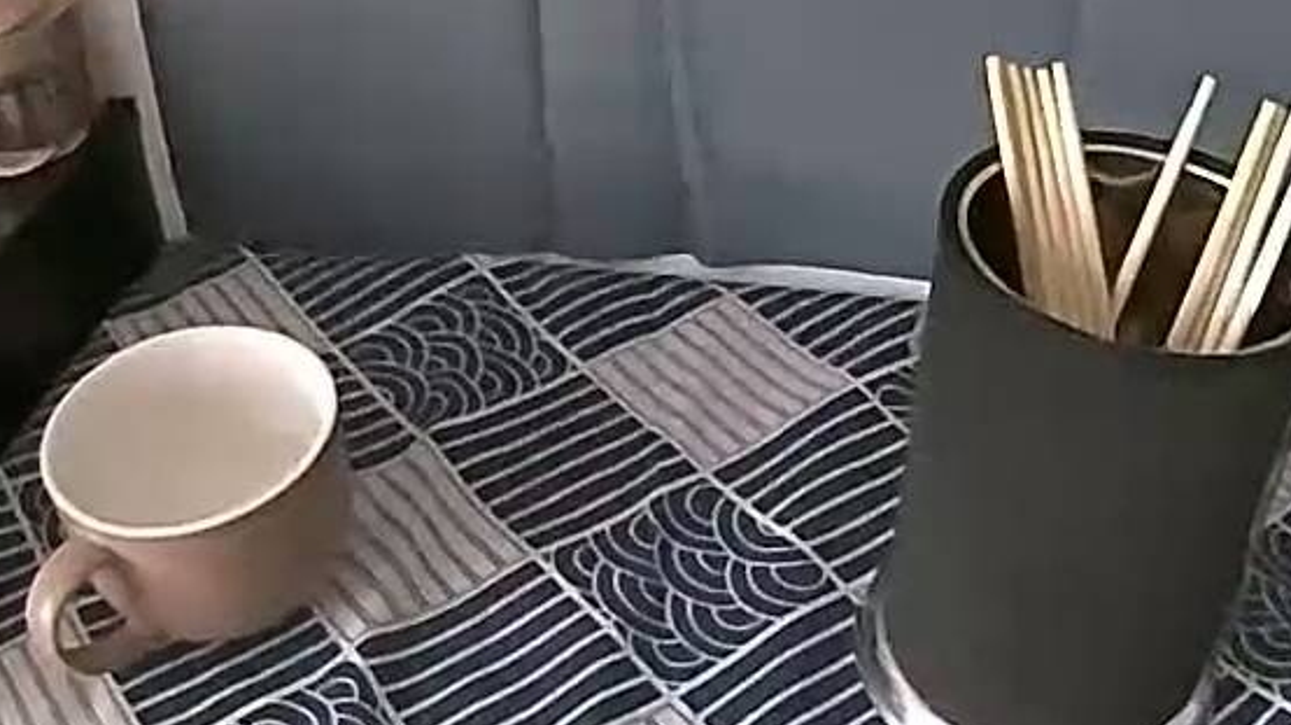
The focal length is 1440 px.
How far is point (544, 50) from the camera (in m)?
0.548
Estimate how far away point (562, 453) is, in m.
0.526
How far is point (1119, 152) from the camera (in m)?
0.391
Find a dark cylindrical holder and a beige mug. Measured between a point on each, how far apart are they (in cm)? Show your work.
Dark cylindrical holder: pixel (1063, 576), depth ≈ 37.0 cm
Beige mug: pixel (194, 460), depth ≈ 45.6 cm
Difference in the image plane ≈ 26.9 cm
Depth difference = 45.6 − 37.0 = 8.6 cm
Distance = √(difference in the image plane² + depth difference²) = √(26.9² + 8.6²) = 28.2 cm
